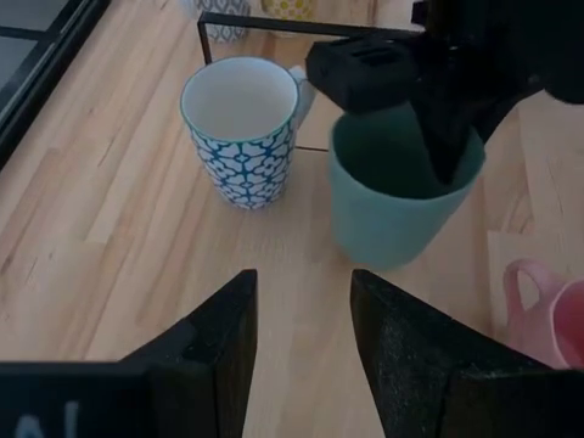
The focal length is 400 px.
Question: i need the depth for the surface at (83, 381)
Measure in millimetres.
Answer: Roughly 33mm.

Question: From the camera's viewpoint, is the surface at (394, 21) closer in than the surface at (265, 296)? Reply YES or NO.
Answer: NO

Question: What is the distance between the camera and the surface at (189, 155), in millimetres?
Answer: The depth is 440mm.

Question: Camera distance of the surface at (138, 190), in millimetres?
Answer: Maybe 416mm.

Question: What's the range from the camera to the surface at (205, 32), in millimetres?
Answer: Close to 288mm.

Question: Find the depth of the surface at (174, 286). Measure in millimetres.
Answer: Estimated at 365mm.

